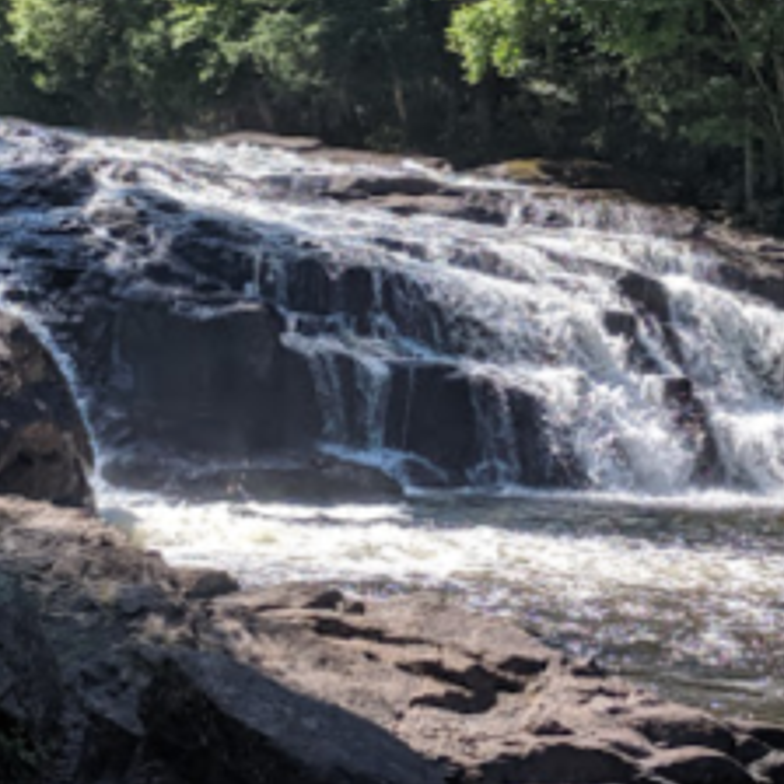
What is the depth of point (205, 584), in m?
7.230
